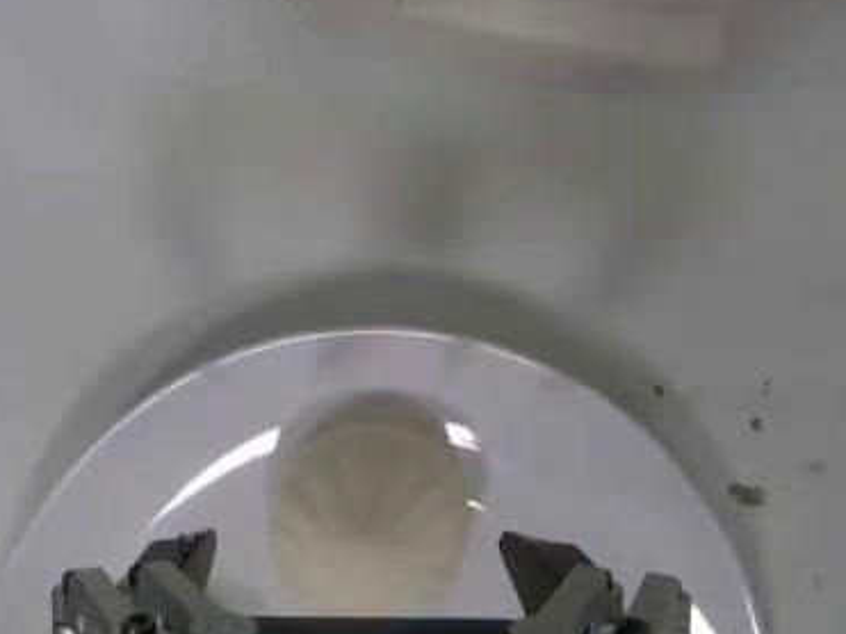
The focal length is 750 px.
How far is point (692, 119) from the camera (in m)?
0.314
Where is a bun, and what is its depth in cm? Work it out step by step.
Position in the image: (375, 496)
Edges: (267, 501), (480, 501)
Span in pixels = 480 − 267 = 213 px
Physical span ≈ 8.8 cm
Depth = focal length × physical span ÷ span in pixels = 750 × 8.8 ÷ 213 = 31.0 cm
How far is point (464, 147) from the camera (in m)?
0.314
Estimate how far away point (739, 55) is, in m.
0.313
